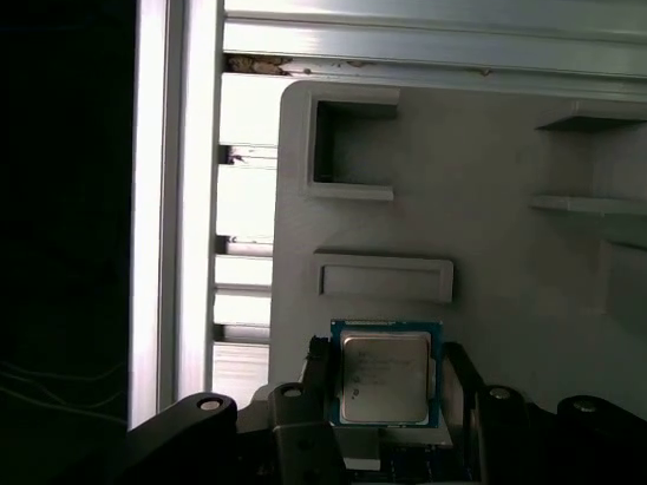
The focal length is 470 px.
**Question:** i need the depth for the cpu
Measure in centimetres.
**Answer:** About 15.5 centimetres.

**Question:** i need the depth for the low raised bar
Measure in centimetres.
**Answer:** About 19.2 centimetres.

**Question:** i need the depth for the grey fixture tray
Measure in centimetres.
**Answer:** About 20.0 centimetres.

**Question:** Estimate the low raised bar's real width, not how big it looks in the image. Measure in centimetres.
**Answer:** About 1.8 centimetres.

**Question:** The low raised bar — how long is it? Measure in centimetres.
**Answer:** About 5.6 centimetres.

